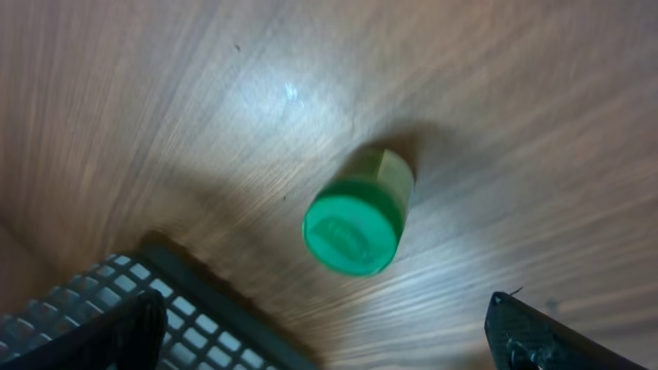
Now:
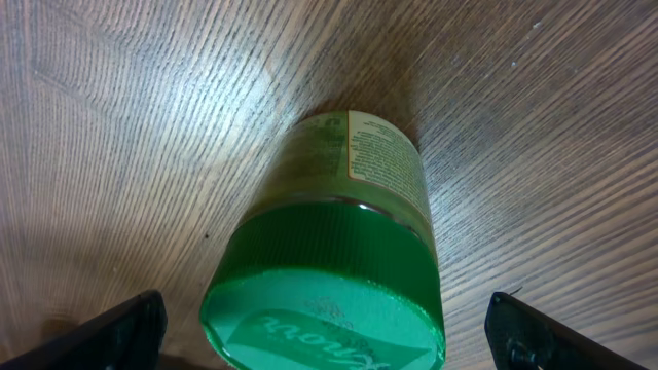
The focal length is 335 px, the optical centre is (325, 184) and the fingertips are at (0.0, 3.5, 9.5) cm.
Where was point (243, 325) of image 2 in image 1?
[320, 222]
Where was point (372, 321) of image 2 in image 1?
[373, 231]
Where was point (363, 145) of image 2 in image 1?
[387, 166]
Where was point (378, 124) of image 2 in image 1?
[397, 159]
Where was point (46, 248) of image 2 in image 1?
[182, 181]
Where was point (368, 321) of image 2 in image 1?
[372, 231]
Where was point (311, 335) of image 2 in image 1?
[345, 234]
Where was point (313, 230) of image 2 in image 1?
[360, 191]
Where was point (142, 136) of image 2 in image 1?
[274, 134]
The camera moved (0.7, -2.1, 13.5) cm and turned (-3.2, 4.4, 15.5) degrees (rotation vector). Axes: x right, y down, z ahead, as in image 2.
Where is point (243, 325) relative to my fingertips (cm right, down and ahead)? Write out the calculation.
Same point in image 1: (320, 222)
Lens distortion: small
Corrected for the turn = (320, 222) rotated by (3.2, -4.4, -15.5) degrees = (302, 207)
Parallax in y = 207 - 325 = -118 px
Pixels from centre = 207 - 184 = 23 px
Depth = (focal length * move down - pixels from centre * move ahead) / parallax = (335 * (-2.1) - 23 * 13.5) / (-118) = (-703.5 - 310.5) / (-118) = -1014 / (-118) = 8.6 cm
Right of the camera = (x - centre x) * depth / focal length = (243 - 325) * 8.6 / 335 = -2.1 cm
Down from the camera = (y - centre y) * depth / focal length = (325 - 184) * 8.6 / 335 = 3.6 cm
From the fingertips = (right, down, depth) - fingertips = (-2.1, 3.6, 8.6) - (0.0, 3.5, 9.5) = (-2.1, 0.1, -0.9) cm
Between the fingers? maybe
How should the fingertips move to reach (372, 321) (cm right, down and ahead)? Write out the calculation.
Same point in image 1: (373, 231)
Lens distortion: small
Corrected for the turn = (373, 231) rotated by (3.2, -4.4, -15.5) degrees = (355, 201)
Parallax in y = 201 - 321 = -120 px
Pixels from centre = 201 - 184 = 17 px
Depth = (focal length * move down - pixels from centre * move ahead) / parallax = (335 * (-2.1) - 17 * 13.5) / (-120) = (-703.5 - 229.5) / (-120) = -933 / (-120) = 7.8 cm
Right of the camera = (x - centre x) * depth / focal length = (372 - 325) * 7.8 / 335 = 1.1 cm
Down from the camera = (y - centre y) * depth / focal length = (321 - 184) * 7.8 / 335 = 3.2 cm
From the fingertips = (right, down, depth) - fingertips = (1.1, 3.2, 7.8) - (0.0, 3.5, 9.5) = (1.1, -0.3, -1.7) cm
Between the fingers? yes
